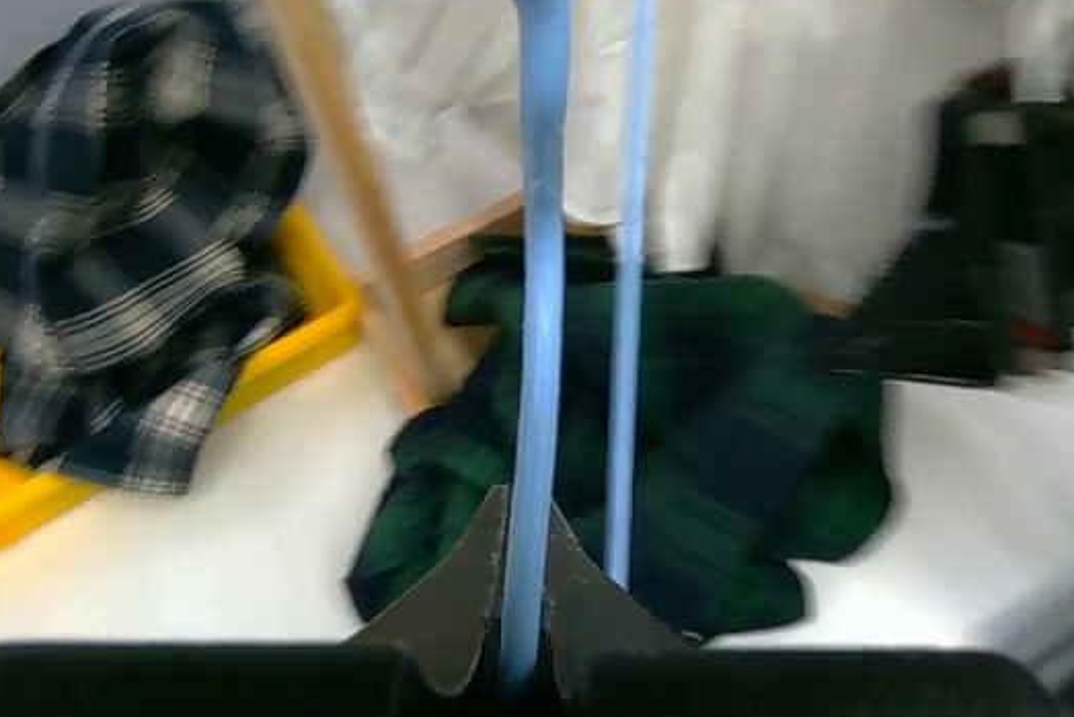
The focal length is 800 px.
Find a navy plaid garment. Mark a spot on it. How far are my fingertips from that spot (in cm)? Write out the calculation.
Where the fingertips would meet: pixel (526, 514), depth ≈ 14.9 cm
Navy plaid garment: pixel (89, 216), depth ≈ 52.3 cm
Forward = object depth − fingertip depth = 52.3 − 14.9 = 37.4 cm
Right of the fingertips ≈ -29.3 cm
Down from the fingertips ≈ -14.7 cm
Straight-line distance = √(forward² + right² + down²) = √(37.4² + (-29.3)² + (-14.7)²) = 49.7 cm
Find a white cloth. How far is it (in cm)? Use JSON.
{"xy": [806, 38], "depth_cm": 33.7}
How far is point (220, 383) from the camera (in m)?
0.540
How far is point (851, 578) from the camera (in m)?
0.547
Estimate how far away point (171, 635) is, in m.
0.553
